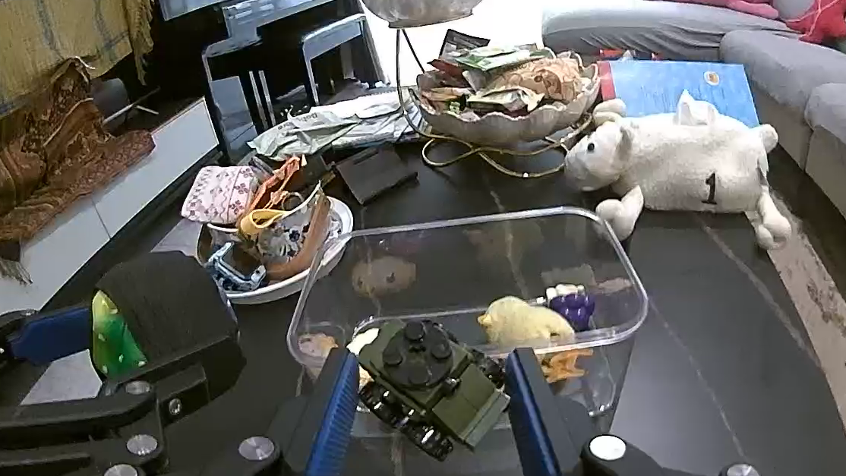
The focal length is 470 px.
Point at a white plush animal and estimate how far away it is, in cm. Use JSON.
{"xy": [699, 159], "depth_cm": 47.3}
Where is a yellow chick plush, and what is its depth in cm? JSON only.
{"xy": [513, 323], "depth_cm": 34.0}
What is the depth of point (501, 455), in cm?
29.9
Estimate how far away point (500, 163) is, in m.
0.676
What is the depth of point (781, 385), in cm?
28.7
